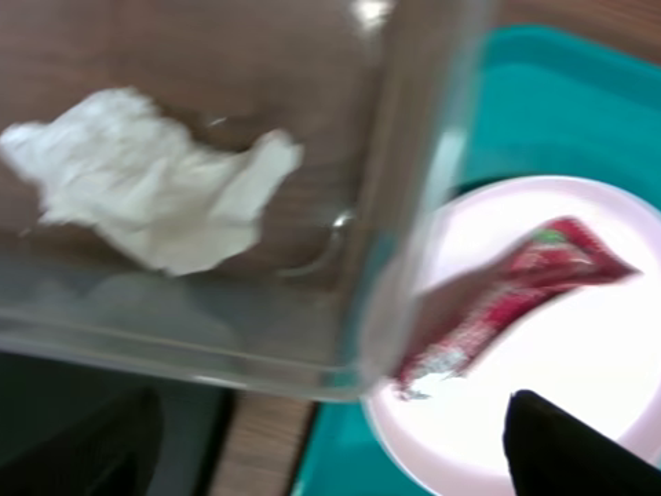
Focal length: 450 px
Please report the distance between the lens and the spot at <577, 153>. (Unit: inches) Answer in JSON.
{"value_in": 9.5}
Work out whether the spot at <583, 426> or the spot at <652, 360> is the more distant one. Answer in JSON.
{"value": "spot at <652, 360>"}
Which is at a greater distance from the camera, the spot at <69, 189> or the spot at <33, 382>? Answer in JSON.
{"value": "spot at <33, 382>"}
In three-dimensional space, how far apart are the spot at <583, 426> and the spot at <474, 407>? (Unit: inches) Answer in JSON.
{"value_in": 7.8}
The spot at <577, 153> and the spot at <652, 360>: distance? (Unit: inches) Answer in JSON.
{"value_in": 4.9}
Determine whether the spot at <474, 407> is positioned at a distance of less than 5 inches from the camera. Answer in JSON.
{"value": false}
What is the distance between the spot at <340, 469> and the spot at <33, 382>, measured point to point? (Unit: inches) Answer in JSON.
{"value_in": 7.2}
